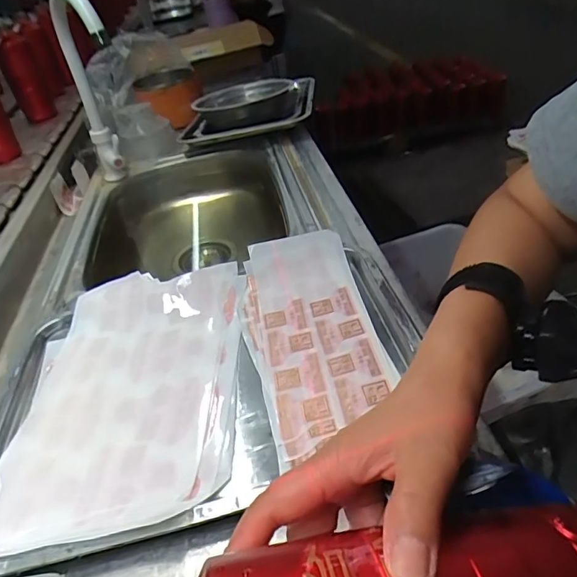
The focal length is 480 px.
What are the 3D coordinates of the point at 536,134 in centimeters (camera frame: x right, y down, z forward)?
(17.2, -10.7, 32.9)

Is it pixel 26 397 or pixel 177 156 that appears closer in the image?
pixel 26 397

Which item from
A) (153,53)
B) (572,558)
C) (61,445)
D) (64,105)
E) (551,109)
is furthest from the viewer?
(64,105)

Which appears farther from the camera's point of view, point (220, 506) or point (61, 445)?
point (61, 445)

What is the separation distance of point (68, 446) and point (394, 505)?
0.324 meters

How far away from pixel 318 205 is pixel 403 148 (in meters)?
1.828

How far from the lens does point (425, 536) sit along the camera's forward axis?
0.612ft

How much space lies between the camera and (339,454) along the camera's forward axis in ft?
0.779

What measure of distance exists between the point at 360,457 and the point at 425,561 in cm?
5.8

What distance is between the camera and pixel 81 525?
1.140ft

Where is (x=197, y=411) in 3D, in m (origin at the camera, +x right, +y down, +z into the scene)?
(-0.079, 0.107, 0.428)

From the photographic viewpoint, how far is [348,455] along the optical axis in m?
0.235

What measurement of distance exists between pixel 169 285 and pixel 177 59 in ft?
2.590

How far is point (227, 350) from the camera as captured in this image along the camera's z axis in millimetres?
473

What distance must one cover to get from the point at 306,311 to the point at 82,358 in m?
0.234

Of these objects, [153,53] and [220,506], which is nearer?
[220,506]

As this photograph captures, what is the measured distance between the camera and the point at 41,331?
52.7 centimetres

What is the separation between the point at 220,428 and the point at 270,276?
19.1 cm

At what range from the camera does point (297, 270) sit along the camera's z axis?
54.3 cm

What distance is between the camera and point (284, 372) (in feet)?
1.443

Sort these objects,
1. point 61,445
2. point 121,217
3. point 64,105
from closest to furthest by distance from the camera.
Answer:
point 61,445, point 121,217, point 64,105

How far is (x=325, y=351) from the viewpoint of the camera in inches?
17.75

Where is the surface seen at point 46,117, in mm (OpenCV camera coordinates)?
(-596, -421, 1187)
